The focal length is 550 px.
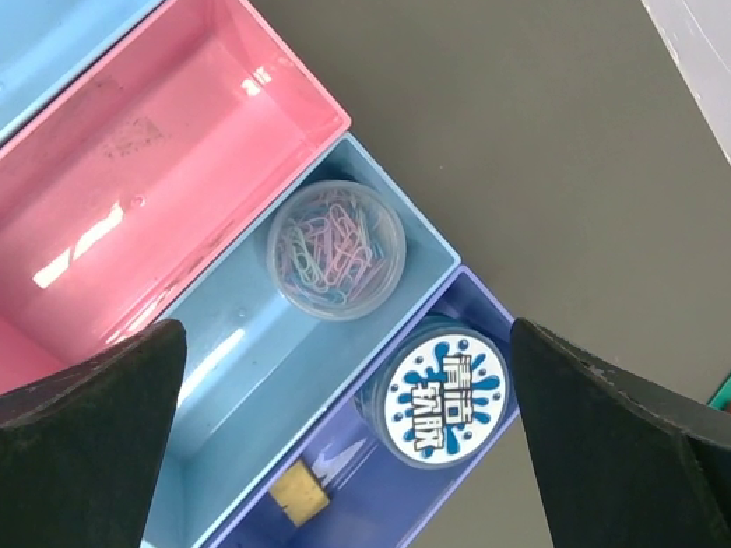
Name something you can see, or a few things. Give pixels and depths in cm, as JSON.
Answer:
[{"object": "pink bin", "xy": [122, 197], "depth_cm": 24.9}, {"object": "tan block", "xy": [299, 491], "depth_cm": 28.6}, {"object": "blue-white tub", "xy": [446, 390], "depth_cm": 23.7}]

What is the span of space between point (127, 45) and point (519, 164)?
0.217 metres

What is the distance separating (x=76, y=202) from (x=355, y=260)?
12.9cm

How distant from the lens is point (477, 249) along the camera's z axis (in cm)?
31.5

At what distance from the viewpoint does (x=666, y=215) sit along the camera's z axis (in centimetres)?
35.5

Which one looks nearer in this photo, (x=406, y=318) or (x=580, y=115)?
(x=406, y=318)

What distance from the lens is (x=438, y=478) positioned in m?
0.256

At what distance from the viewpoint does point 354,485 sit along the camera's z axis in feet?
0.968

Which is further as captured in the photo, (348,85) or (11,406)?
(348,85)

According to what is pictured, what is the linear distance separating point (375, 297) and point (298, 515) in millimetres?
131

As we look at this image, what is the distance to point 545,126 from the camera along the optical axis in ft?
1.041

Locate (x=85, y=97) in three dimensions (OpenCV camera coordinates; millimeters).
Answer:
(-99, -63, 190)

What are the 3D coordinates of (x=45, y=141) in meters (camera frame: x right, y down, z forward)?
(-0.117, -0.048, 0.197)

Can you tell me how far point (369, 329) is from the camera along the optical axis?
23.9 cm

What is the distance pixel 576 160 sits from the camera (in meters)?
0.327

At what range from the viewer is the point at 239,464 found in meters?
0.236

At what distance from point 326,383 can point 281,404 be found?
0.028 m

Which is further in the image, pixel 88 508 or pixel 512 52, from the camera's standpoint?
pixel 512 52
